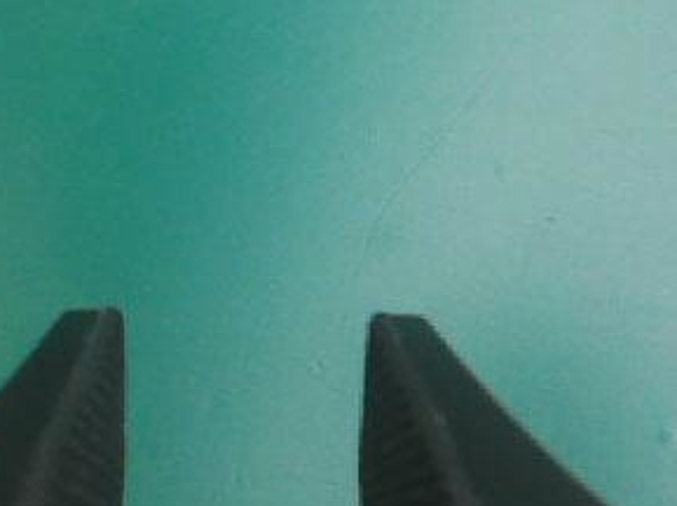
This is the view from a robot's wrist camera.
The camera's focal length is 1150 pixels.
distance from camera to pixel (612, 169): 0.36 metres
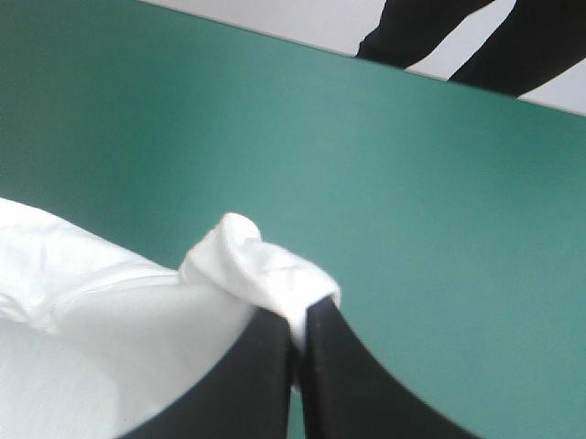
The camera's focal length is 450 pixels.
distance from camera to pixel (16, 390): 0.31 metres
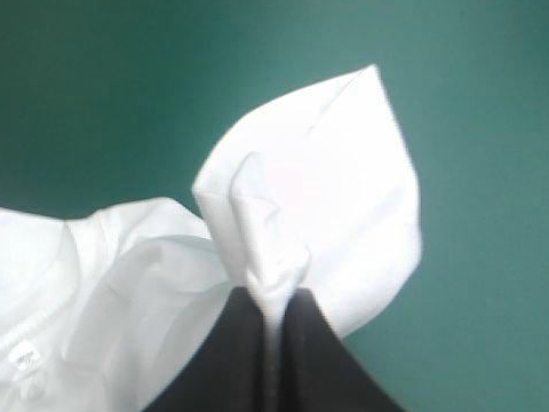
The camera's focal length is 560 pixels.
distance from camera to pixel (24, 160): 0.44 metres
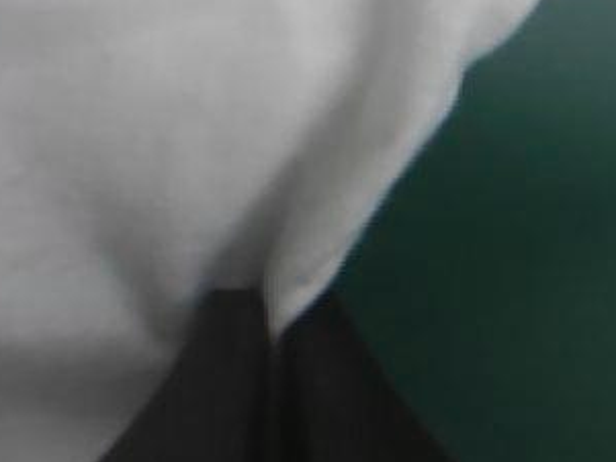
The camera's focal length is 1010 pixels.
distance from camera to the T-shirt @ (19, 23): 0.11 metres
